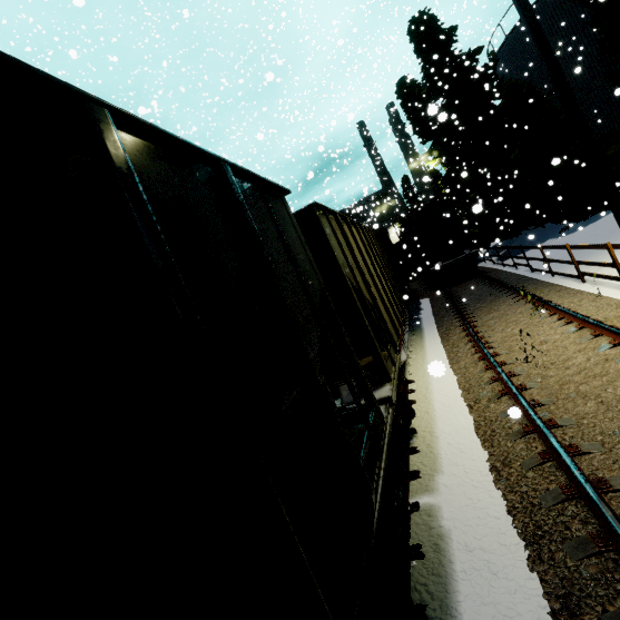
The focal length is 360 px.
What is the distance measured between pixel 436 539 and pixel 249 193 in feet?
13.9

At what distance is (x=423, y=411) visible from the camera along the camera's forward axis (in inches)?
292

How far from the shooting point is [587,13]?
18.9 metres

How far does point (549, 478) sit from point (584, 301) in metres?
7.38

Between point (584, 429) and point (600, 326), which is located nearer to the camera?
point (584, 429)

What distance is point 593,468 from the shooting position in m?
4.30

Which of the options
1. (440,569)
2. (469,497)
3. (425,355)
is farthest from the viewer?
(425,355)

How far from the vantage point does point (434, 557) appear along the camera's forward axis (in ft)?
13.1

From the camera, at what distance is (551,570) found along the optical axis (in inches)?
137

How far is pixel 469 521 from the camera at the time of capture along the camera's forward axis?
432 centimetres

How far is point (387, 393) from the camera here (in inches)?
195

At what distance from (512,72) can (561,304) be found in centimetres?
2268

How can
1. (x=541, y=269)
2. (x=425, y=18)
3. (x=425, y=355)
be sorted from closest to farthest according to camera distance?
1. (x=425, y=355)
2. (x=541, y=269)
3. (x=425, y=18)

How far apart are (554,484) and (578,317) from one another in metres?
5.56

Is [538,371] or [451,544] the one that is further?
[538,371]

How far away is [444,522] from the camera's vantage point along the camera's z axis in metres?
4.39

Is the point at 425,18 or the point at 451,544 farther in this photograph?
the point at 425,18

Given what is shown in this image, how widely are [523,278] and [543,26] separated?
54.6ft

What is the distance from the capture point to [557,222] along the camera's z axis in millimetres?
21210

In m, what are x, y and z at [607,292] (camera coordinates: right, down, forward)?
(8.08, -0.53, 10.16)

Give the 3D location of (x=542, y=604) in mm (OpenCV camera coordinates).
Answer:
(1947, 2473, 3236)

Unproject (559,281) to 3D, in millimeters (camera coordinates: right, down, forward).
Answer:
(9023, -1112, 13415)

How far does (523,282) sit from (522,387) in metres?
10.3
